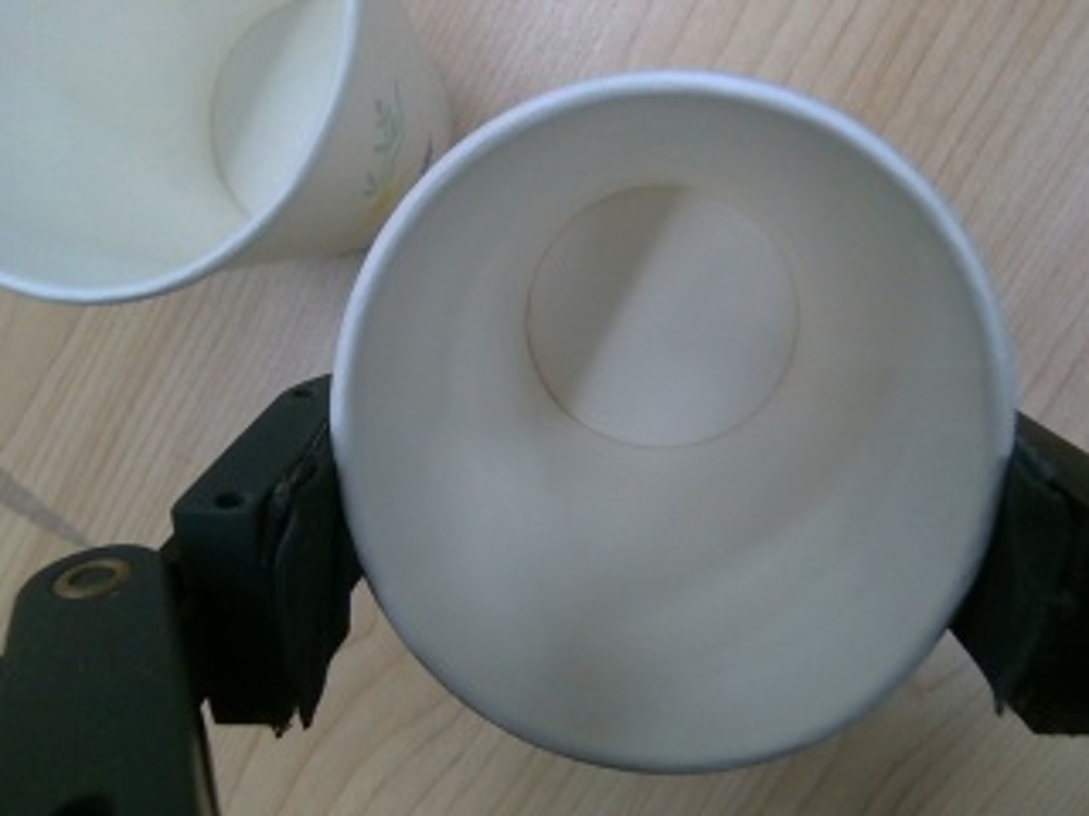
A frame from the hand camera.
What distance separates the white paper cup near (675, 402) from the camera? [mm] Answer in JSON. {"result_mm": 144}
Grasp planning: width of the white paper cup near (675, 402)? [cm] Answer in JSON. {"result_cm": 7.0}
